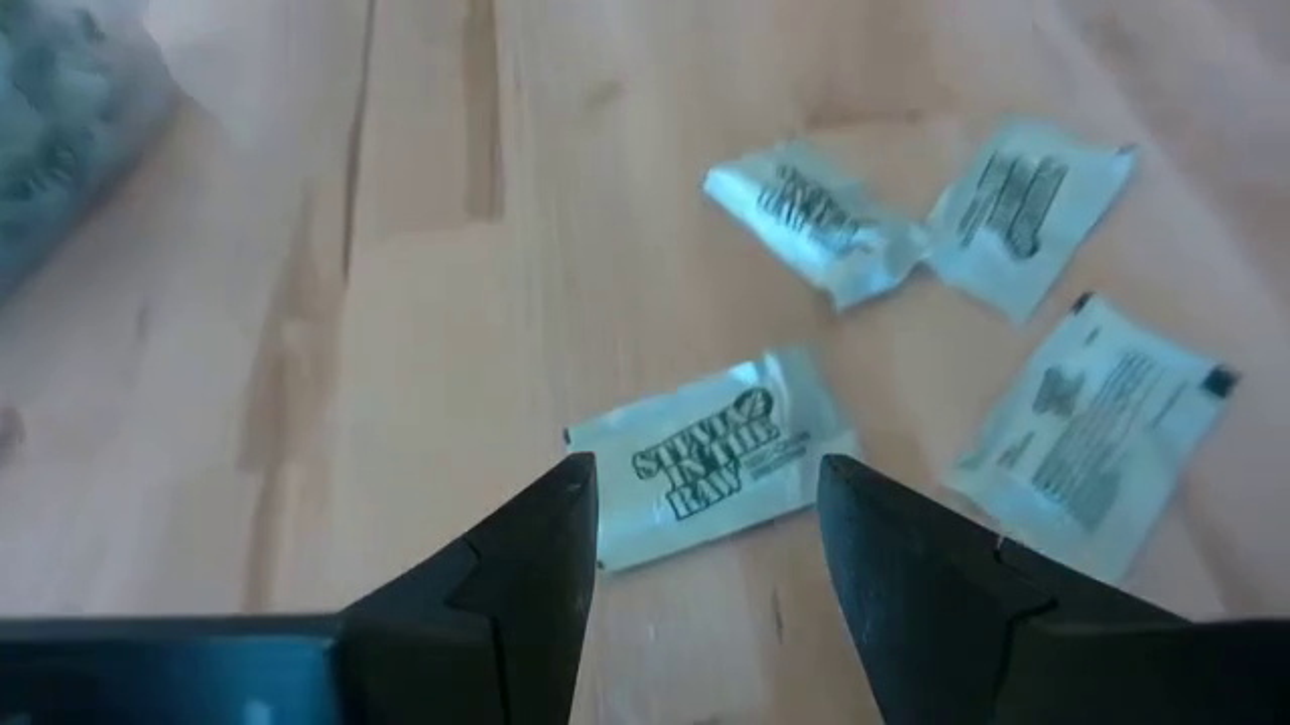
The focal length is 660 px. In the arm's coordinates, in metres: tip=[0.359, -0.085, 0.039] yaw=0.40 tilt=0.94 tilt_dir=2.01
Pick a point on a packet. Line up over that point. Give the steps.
Packet: pixel (710, 452)
Where the gripper would land: (708, 534)
Gap right in the picture ≈ 0.001 m
Gap up in the picture ≈ 0.018 m
Picture right, in the arm's axes = (cos(yaw), sin(yaw)) = (cos(0.40), sin(0.40)) = (0.921, 0.389)
Picture up, in the arm's axes = (-sin(yaw), cos(yaw)) = (-0.389, 0.921)
Move = gap right × picture right + gap up × picture up = 0.001 × (0.921, 0.389) + 0.018 × (-0.389, 0.921) = (-0.006, 0.017) m
Goal = tip + move = (0.359, -0.085) + (-0.006, 0.017) = (0.353, -0.068) m
Length of the move = √((-0.006)² + 0.017²) = 0.018 m
Lined up before moving (within 0.02 m)? 0.018 < 0.02, so yes
